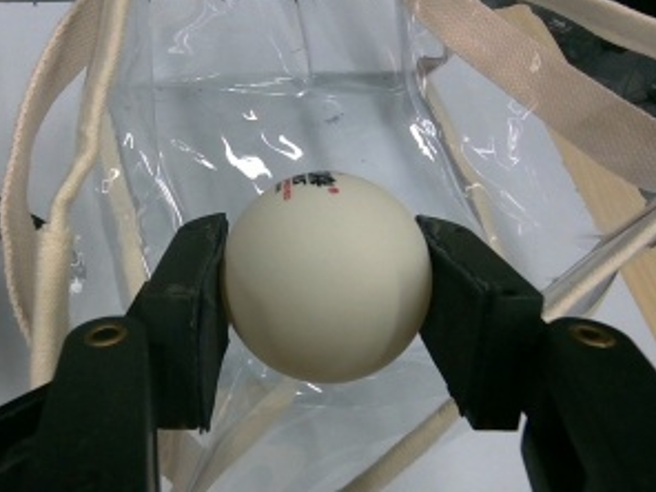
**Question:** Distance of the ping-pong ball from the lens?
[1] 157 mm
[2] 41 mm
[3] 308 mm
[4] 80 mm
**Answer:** [4]

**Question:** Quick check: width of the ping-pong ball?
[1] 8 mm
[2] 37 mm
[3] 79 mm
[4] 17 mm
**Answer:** [2]

